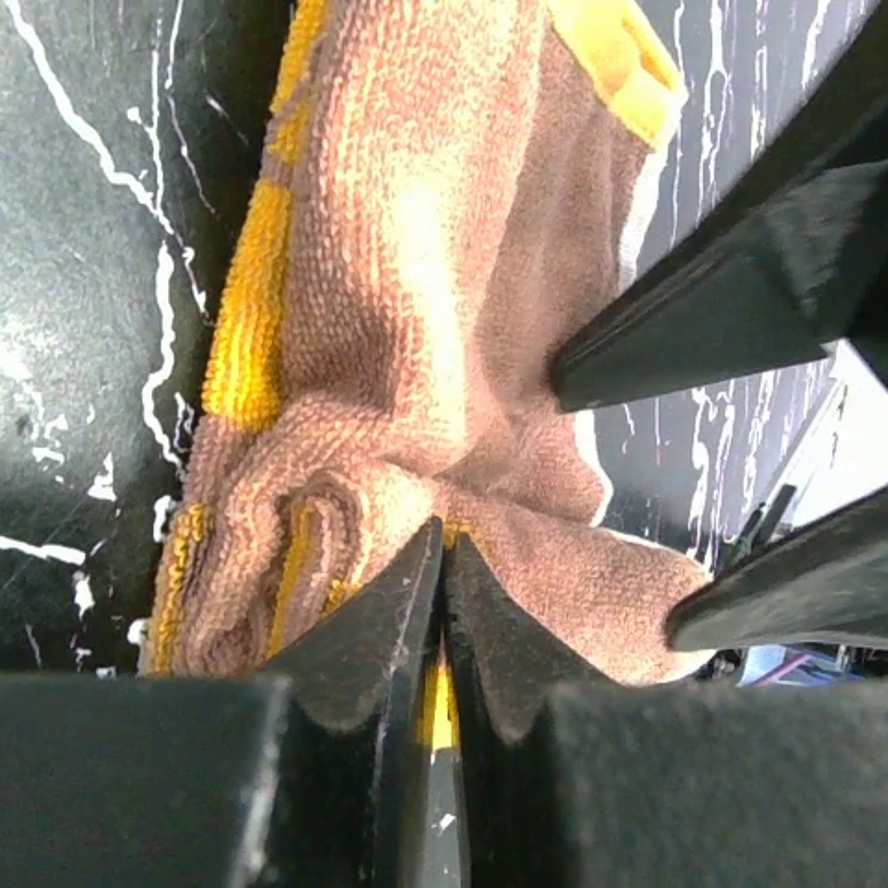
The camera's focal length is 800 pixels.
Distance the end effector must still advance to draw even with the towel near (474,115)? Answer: 41 millimeters
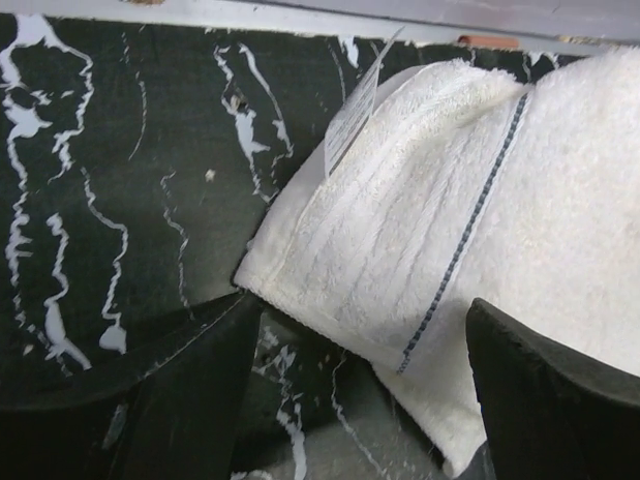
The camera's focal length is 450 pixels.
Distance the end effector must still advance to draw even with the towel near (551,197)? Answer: 36 millimeters
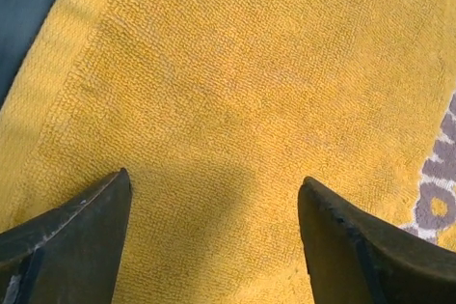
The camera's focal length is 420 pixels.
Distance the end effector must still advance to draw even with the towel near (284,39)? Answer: 60 millimeters
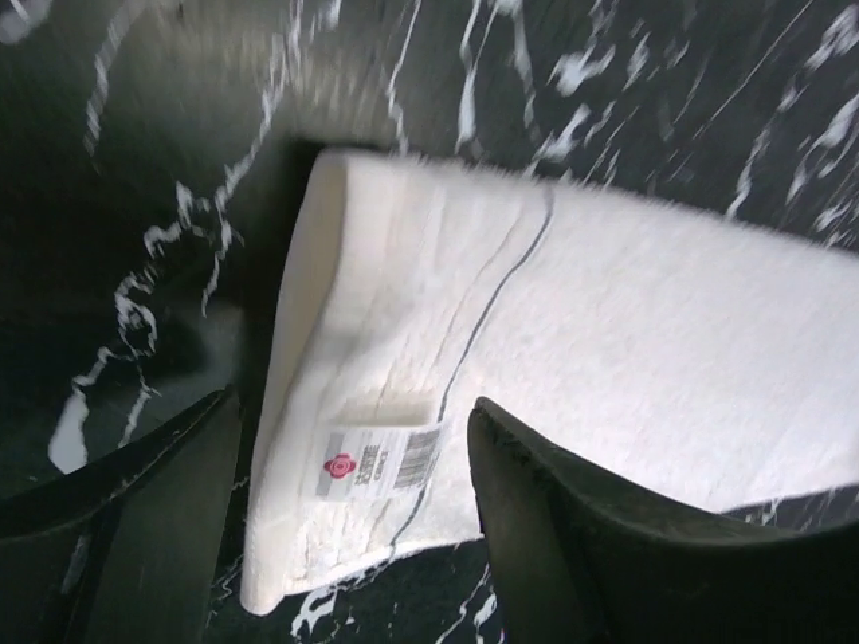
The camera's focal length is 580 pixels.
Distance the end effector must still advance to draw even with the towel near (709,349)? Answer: 79 millimeters
